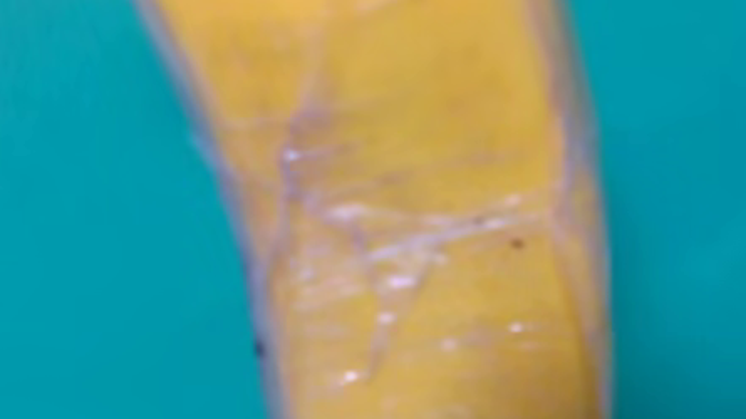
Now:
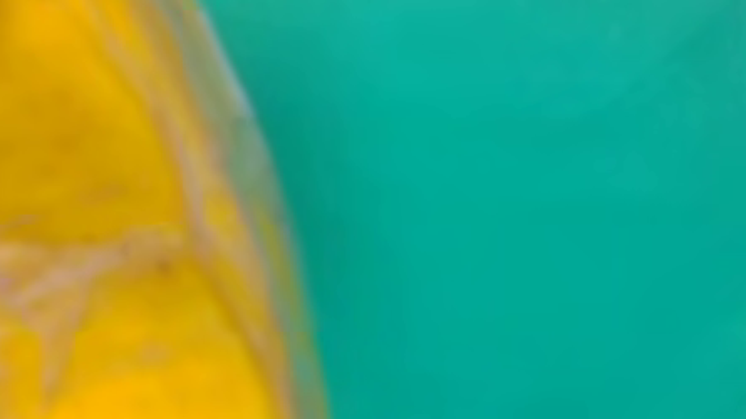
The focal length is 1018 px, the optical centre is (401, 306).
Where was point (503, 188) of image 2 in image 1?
out of view
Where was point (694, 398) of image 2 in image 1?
out of view
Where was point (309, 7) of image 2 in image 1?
out of view
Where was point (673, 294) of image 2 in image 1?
out of view
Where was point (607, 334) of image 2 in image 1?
out of view
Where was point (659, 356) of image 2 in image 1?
out of view
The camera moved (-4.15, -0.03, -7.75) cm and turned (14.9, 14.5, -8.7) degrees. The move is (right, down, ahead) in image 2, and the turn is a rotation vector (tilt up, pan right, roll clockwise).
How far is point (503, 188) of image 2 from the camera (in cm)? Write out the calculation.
Same point in image 1: out of view, so can't triangulate
Estimated depth ≈ 31.3 cm
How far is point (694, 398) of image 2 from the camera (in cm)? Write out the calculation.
Same point in image 1: out of view, so can't triangulate
Estimated depth ≈ 33.1 cm
